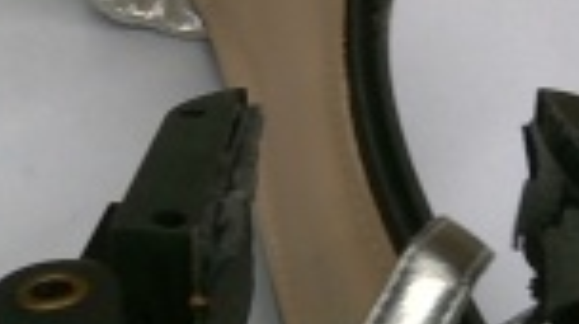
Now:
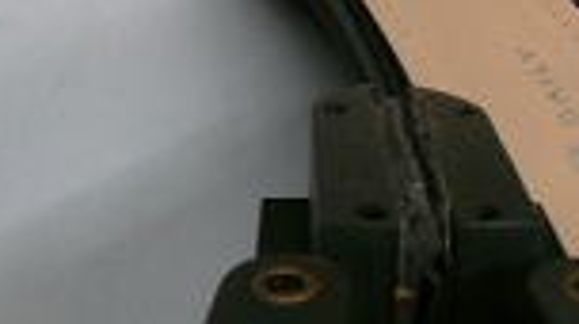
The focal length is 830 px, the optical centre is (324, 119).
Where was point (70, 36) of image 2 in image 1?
[82, 176]
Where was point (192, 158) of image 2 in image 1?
hidden
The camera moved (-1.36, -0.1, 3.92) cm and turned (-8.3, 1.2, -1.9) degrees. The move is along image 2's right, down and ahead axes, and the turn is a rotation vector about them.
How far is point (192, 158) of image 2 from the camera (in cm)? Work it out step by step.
Match in image 1: hidden, so can't triangulate
Depth ~ 15.3 cm
